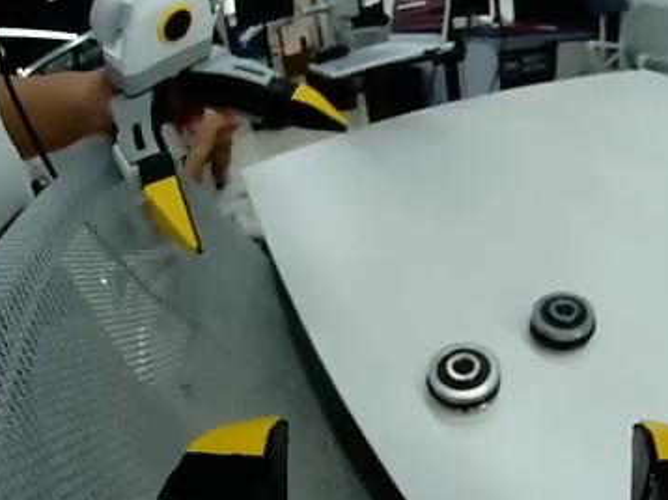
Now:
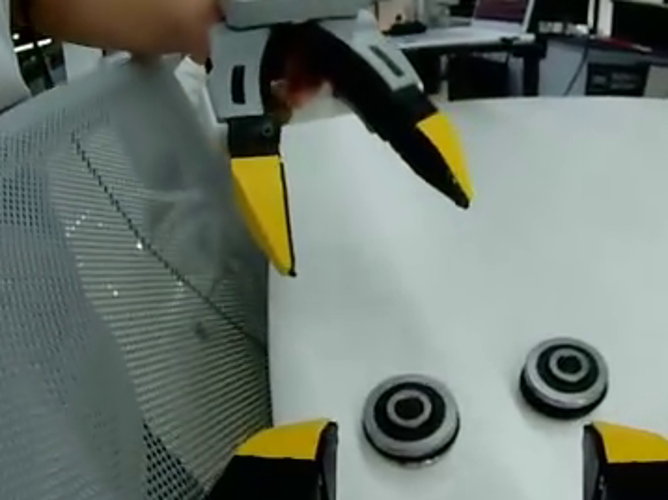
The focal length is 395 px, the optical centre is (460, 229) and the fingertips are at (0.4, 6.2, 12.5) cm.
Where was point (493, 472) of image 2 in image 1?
[528, 403]
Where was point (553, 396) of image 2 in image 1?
[559, 334]
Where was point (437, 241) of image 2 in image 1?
[405, 237]
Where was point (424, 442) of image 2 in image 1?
[479, 389]
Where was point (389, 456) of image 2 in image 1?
[452, 405]
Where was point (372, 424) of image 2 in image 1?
[437, 383]
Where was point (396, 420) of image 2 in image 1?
[456, 377]
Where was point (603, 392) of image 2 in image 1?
[593, 324]
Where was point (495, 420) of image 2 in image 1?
[520, 363]
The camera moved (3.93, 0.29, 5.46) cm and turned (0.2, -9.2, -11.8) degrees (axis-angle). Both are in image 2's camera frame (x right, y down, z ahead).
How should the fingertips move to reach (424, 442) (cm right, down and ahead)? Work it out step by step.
Match in image 1: (479, 389)
Lens distortion: large, but it mostly cancels out here
With the camera's turn undone = (479, 389) rotated by (-0.2, 9.2, 11.8) degrees = (509, 400)
Shift in x = 509 - 424 = 85 px
Pixels from centre = 509 - 460 = 49 px
Depth = (focal length · move right - pixels from centre · move ahead) / shift = (395 · 3.93 - 49 · 5.46) / 85 = (1552.35 - 267.54) / 85 = 1284.81 / 85 = 15.1 cm
Right of the camera ≈ -1.6 cm
Down from the camera ≈ 9.1 cm
Offset = (right, down, depth) - fingertips = (-1.6, 9.1, 15.1) - (0.4, 6.2, 12.5) = (-2.0, 2.9, 2.6) cm
Would the fingertips close on that exact spot? no
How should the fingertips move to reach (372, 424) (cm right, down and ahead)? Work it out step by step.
Match in image 1: (437, 383)
Lens distortion: large, but it mostly cancels out here
With the camera's turn undone = (437, 383) rotated by (-0.2, 9.2, 11.8) degrees = (469, 383)
Shift in x = 469 - 372 = 97 px
Pixels from centre = 469 - 460 = 9 px
Depth = (focal length · move right - pixels from centre · move ahead) / shift = (395 · 3.93 - 9 · 5.46) / 97 = (1552.35 - 49.14) / 97 = 1503.21 / 97 = 15.5 cm
Right of the camera ≈ -3.9 cm
Down from the camera ≈ 8.6 cm
Offset = (right, down, depth) - fingertips = (-3.9, 8.6, 15.5) - (0.4, 6.2, 12.5) = (-4.3, 2.4, 3.0) cm
Would the fingertips close on that exact spot? no
